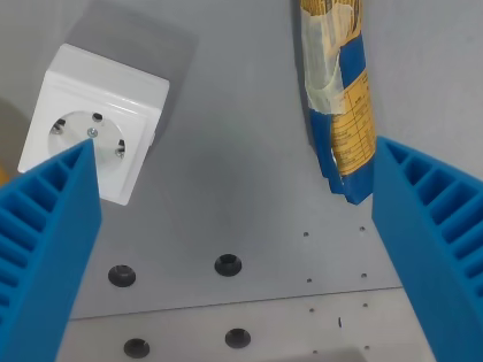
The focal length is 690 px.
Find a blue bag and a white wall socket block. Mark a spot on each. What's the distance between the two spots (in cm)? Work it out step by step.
Blue bag: at (336, 59), depth ~ 36.3 cm
White wall socket block: at (96, 122), depth ~ 37.3 cm
Offset in the image plane ~ 13.2 cm
Depth offset = 37.3 - 36.3 = 1.0 cm
Total distance = sqrt(offset in the image plane**2 + depth offset**2) = sqrt(13.2**2 + 1.0**2) = 13.2 cm
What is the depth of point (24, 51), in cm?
39.2
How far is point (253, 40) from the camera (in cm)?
39.1
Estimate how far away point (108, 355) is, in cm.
48.9
